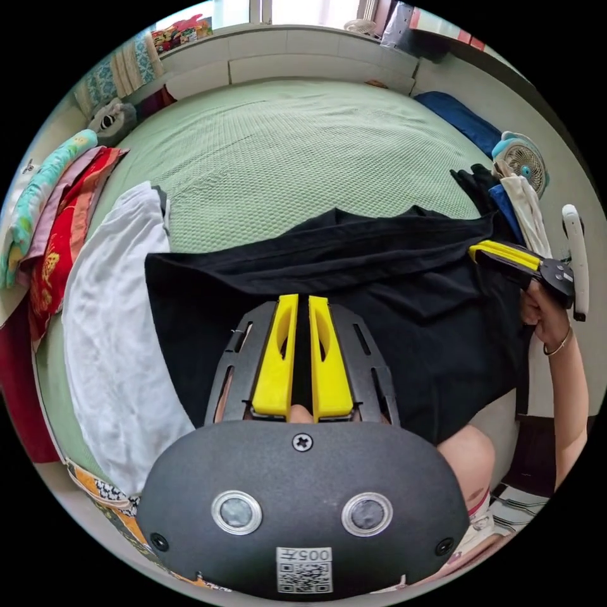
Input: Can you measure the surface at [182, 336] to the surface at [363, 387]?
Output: 15.7 cm
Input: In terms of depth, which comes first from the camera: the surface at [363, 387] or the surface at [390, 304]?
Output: the surface at [363, 387]
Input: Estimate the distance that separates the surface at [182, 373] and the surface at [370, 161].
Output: 39.3 cm
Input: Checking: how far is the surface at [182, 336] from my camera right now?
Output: 14.0 cm
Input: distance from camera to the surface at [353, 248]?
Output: 18.0 cm
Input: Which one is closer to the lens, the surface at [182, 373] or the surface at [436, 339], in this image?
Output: the surface at [182, 373]
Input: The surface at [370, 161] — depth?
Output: 23.1 cm
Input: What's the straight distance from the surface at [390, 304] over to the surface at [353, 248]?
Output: 7.2 cm
